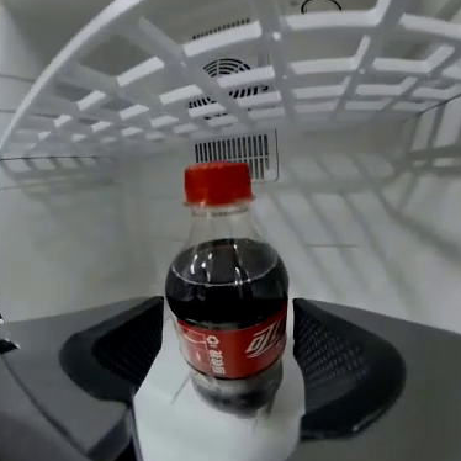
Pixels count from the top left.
Operator: From end to end, how long is the cap at (210, 183), in centimetres? Just the number.
Robot: 2.7
Operator: open gripper how much for the cap at (210, 183), in centimetres? Just the number.
Robot: 1.7
Operator: Checking: how far is the bottle at (226, 286) from my camera right now, in centimetres? Just the number.
Robot: 5.1
